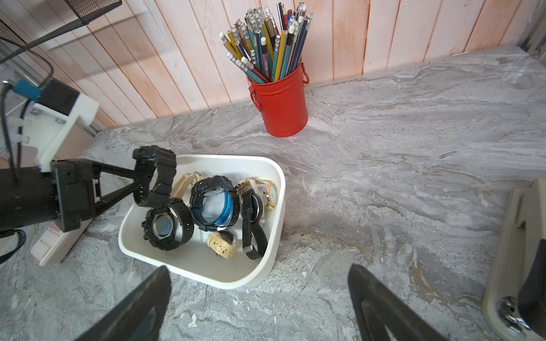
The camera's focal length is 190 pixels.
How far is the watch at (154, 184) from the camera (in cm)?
25.5
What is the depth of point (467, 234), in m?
0.217
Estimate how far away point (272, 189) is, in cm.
30.1
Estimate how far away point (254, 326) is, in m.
0.229
